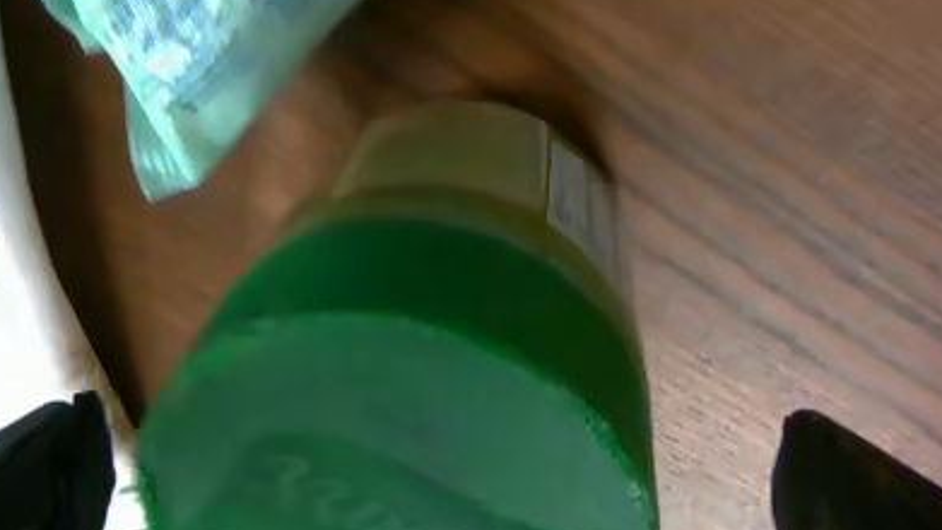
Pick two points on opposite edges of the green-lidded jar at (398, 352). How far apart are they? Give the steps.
Real size ≈ 5.5 cm
Edge pixels: (191, 352), (637, 352)
Apparent size = 637 − 191 = 446 px
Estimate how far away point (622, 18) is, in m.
0.15
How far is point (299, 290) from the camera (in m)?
0.09
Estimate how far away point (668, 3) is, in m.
0.15
